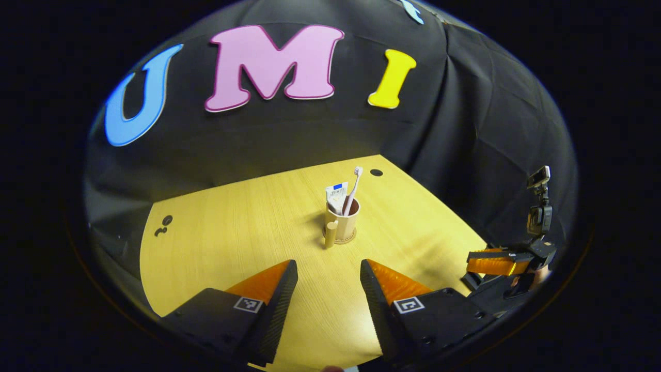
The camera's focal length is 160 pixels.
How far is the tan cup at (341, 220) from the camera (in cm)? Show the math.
Physical size ≈ 7.0 cm
Opposite edges: (325, 218), (355, 222)
Size in pixels = √((355 - 325)² + (222 - 218)²) = 30 px
Depth = focal length × physical size / size in pixels = 160 × 7.0 / 30 = 37.3 cm
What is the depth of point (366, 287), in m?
0.11
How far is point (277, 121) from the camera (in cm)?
42.9
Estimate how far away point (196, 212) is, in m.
0.41
